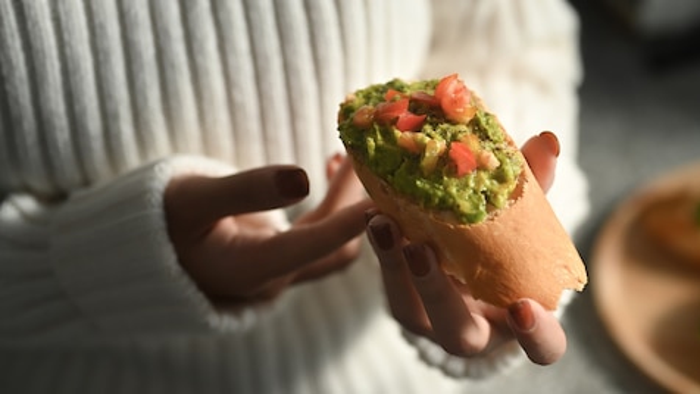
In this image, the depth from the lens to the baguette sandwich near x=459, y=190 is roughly 60.5 centimeters.
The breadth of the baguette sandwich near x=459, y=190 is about 5.9 centimeters.
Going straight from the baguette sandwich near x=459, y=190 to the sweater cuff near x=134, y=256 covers 18.3 centimeters.
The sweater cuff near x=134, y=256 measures 9.8 centimeters across.
